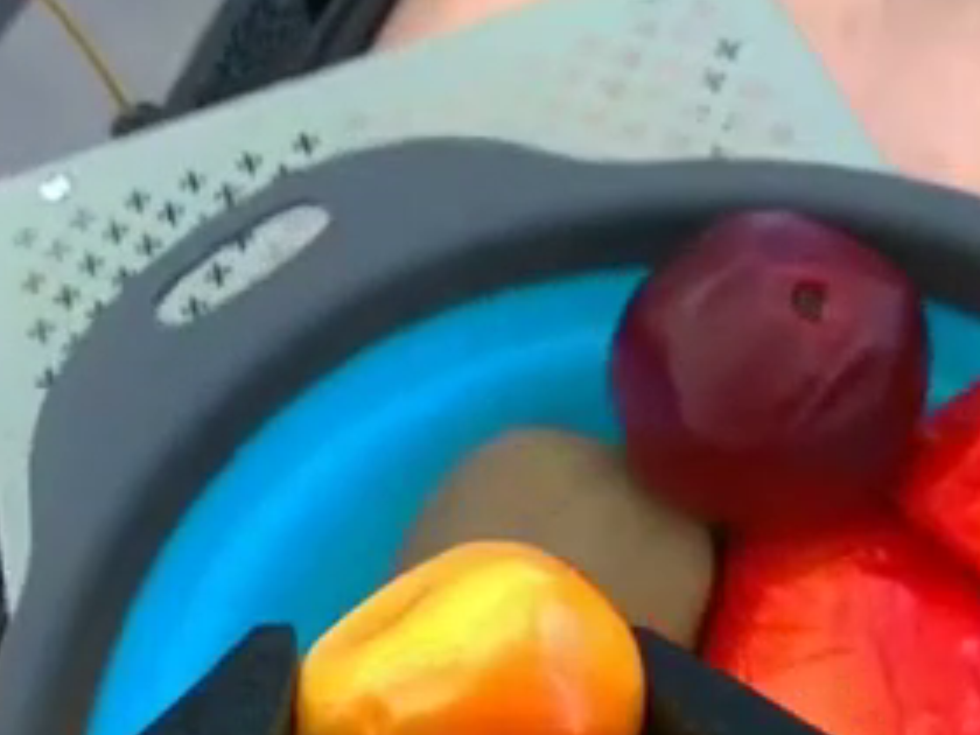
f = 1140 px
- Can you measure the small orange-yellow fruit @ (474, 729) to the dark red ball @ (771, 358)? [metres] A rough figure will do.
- Roughly 0.09 m.
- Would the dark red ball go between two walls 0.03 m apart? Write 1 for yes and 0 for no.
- 0
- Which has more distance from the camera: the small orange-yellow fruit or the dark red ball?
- The dark red ball.
